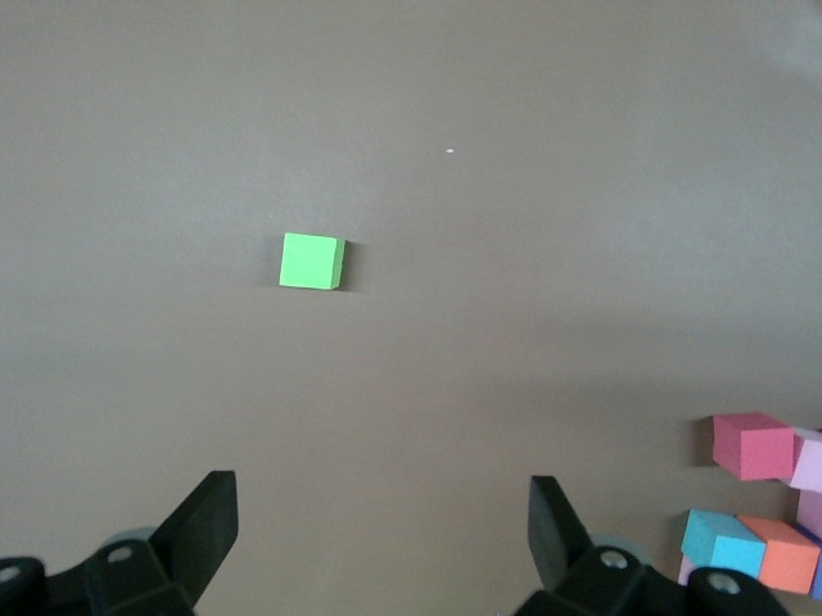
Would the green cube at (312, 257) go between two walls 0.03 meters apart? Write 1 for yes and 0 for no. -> 0
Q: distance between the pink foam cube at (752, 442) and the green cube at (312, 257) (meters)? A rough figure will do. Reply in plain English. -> The pink foam cube at (752, 442) and the green cube at (312, 257) sit about 0.54 meters from each other.
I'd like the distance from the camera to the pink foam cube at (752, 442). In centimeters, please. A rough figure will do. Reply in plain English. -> From the lens, the pink foam cube at (752, 442) is about 56 centimeters away.
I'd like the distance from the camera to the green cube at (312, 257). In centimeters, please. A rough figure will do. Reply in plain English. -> The depth of the green cube at (312, 257) is 56 centimeters.
